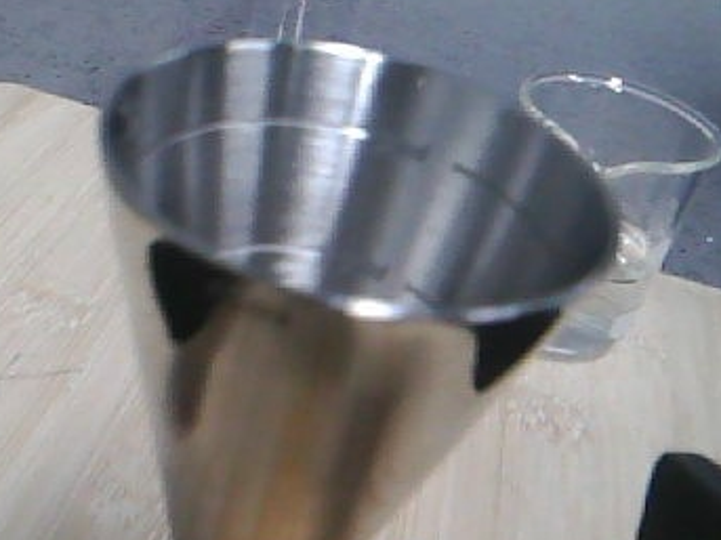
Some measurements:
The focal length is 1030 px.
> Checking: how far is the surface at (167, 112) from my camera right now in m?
0.102
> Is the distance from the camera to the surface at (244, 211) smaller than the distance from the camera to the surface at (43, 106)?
yes
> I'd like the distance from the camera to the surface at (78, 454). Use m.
0.210
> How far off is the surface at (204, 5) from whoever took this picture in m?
0.479
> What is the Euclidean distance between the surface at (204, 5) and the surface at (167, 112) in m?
0.396
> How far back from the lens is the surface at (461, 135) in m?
0.111
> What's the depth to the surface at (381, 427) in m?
0.085
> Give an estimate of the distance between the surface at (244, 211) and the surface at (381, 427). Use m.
0.037
